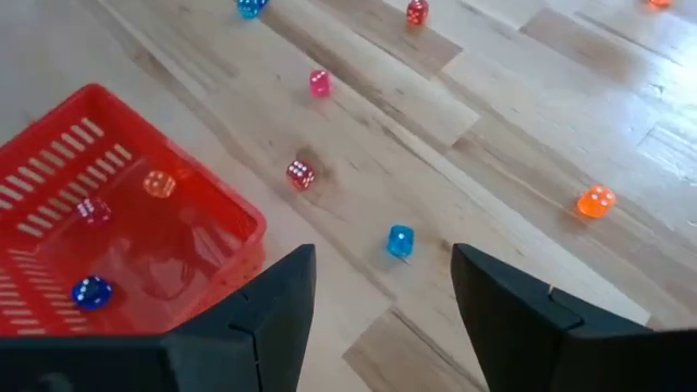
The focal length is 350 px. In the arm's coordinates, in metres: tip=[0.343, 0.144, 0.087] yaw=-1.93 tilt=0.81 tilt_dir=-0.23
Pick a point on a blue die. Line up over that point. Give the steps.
Blue die: at (400, 240)
Spot straight below the gripper: (397, 304)
Gap right in the picture ≈ 0.003 m
Gap up in the picture ≈ 0.032 m
Picture right, in the arm's axes = (cos(yaw), sin(yaw)) = (cos(-1.93), sin(-1.93)) = (-0.352, -0.936)
Picture up, in the arm's axes = (-sin(yaw), cos(yaw)) = (0.936, -0.352)
Move = gap right × picture right + gap up × picture up = 0.003 × (-0.352, -0.936) + 0.032 × (0.936, -0.352) = (0.029, -0.014) m
Goal = tip + move = (0.343, 0.144) + (0.029, -0.014) = (0.372, 0.130) m
Length of the move = √(0.029² + (-0.014)²) = 0.032 m
Already lined up (within 0.02 m)? 0.032 ≥ 0.02, so no
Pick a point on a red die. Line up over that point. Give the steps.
Red die: at (301, 174)
Spot straight below the gripper: (397, 304)
Gap right in the picture ≈ -0.057 m
Gap up in the picture ≈ 0.077 m
Picture right, in the arm's axes = (cos(yaw), sin(yaw)) = (cos(-1.93), sin(-1.93)) = (-0.352, -0.936)
Picture up, in the arm's axes = (-sin(yaw), cos(yaw)) = (0.936, -0.352)
Move = gap right × picture right + gap up × picture up = -0.057 × (-0.352, -0.936) + 0.077 × (0.936, -0.352) = (0.092, 0.026) m
Goal = tip + move = (0.343, 0.144) + (0.092, 0.026) = (0.435, 0.170) m
Length of the move = √(0.092² + 0.026²) = 0.096 m
Already lined up (within 0.02 m)? 0.096 ≥ 0.02, so no
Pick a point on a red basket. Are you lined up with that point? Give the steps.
Red basket: at (175, 250)
Spot straight below the gripper: (397, 304)
Gap right in the picture ≈ -0.136 m
Gap up in the picture ≈ 0.031 m
Picture right, in the arm's axes = (cos(yaw), sin(yaw)) = (cos(-1.93), sin(-1.93)) = (-0.352, -0.936)
Picture up, in the arm's axes = (-sin(yaw), cos(yaw)) = (0.936, -0.352)
Move = gap right × picture right + gap up × picture up = -0.136 × (-0.352, -0.936) + 0.031 × (0.936, -0.352) = (0.077, 0.116) m
Goal = tip + move = (0.343, 0.144) + (0.077, 0.116) = (0.420, 0.260) m
Length of the move = √(0.077² + 0.116²) = 0.139 m
Lined up (within 0.02 m)? 0.139 ≥ 0.02, so no
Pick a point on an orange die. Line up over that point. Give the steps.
Orange die: at (596, 201)
Spot straight below the gripper: (397, 304)
Gap right in the picture ≈ 0.117 m
Gap up in the picture ≈ 0.055 m
Picture right, in the arm's axes = (cos(yaw), sin(yaw)) = (cos(-1.93), sin(-1.93)) = (-0.352, -0.936)
Picture up, in the arm's axes = (-sin(yaw), cos(yaw)) = (0.936, -0.352)
Move = gap right × picture right + gap up × picture up = 0.117 × (-0.352, -0.936) + 0.055 × (0.936, -0.352) = (0.010, -0.129) m
Goal = tip + move = (0.343, 0.144) + (0.010, -0.129) = (0.353, 0.015) m
Length of the move = √(0.010² + (-0.129)²) = 0.129 m
Already lined up (within 0.02 m)? 0.129 ≥ 0.02, so no
